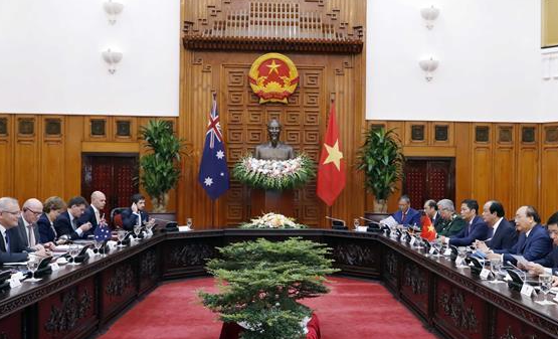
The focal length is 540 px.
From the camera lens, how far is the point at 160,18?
10093 millimetres

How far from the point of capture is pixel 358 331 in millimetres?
5084

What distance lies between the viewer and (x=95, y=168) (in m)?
10.1

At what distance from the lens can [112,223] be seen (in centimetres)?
960

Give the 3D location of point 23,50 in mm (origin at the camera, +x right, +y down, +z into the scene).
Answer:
(-4719, -2192, 9877)

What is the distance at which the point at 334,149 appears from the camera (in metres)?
9.53

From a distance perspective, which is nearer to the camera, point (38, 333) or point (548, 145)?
point (38, 333)

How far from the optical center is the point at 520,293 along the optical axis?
340cm

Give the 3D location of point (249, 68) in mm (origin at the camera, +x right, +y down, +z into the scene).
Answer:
(-548, -1883, 10128)

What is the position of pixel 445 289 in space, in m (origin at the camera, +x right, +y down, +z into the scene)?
(1.47, 1.06, 4.84)

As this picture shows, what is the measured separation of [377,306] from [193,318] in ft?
6.87

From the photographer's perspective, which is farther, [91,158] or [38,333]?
[91,158]

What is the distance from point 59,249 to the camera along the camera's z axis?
4.83 meters

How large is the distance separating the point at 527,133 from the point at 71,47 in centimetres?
877

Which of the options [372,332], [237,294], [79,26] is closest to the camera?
[237,294]

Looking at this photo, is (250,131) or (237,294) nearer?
(237,294)

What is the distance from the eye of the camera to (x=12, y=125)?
9893 mm

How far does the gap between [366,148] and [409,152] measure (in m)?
1.16

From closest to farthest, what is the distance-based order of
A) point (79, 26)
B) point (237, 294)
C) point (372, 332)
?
point (237, 294) < point (372, 332) < point (79, 26)

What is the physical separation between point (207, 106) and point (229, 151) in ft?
3.09

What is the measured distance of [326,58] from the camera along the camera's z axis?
404 inches

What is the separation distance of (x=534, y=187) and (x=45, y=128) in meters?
9.33

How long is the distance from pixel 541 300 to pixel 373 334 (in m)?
2.08
